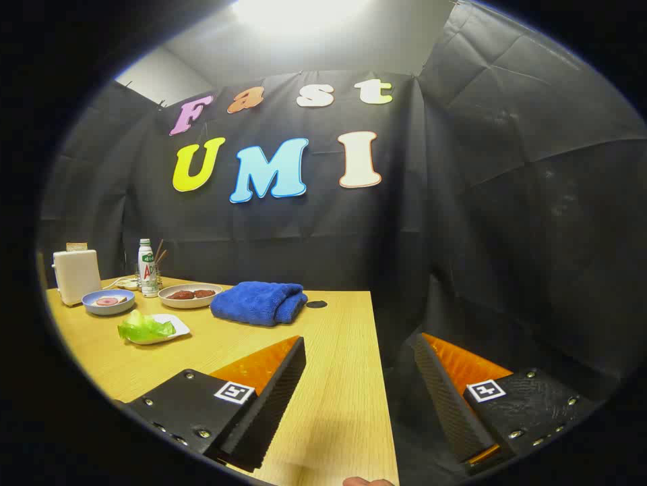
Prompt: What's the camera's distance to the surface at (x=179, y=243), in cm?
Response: 63.7

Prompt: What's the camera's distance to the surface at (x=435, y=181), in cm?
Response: 51.6

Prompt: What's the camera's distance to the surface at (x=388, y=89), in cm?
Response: 43.4

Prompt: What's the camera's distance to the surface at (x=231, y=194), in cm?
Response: 61.6

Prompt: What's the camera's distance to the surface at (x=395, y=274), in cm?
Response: 57.4

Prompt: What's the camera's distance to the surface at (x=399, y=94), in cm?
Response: 41.3

